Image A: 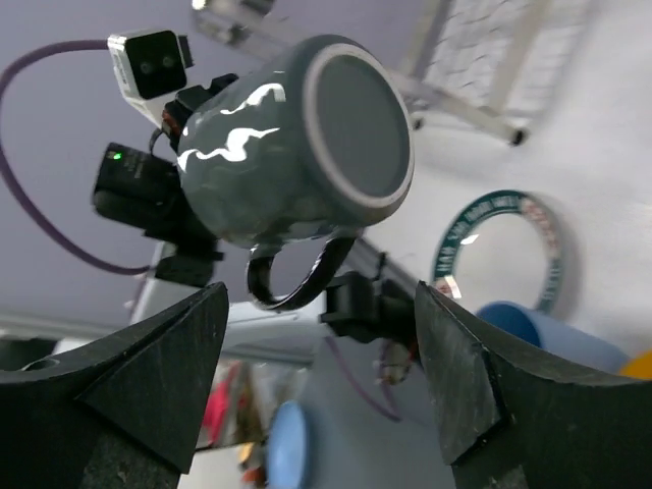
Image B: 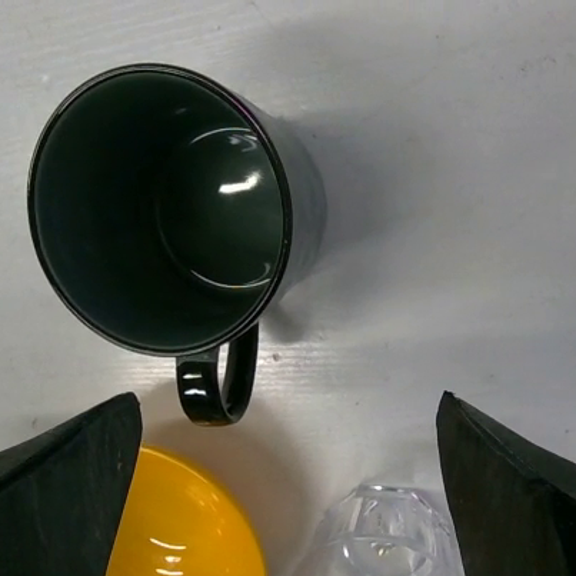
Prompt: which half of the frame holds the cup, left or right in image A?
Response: right

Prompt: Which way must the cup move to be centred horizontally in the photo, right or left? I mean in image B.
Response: right

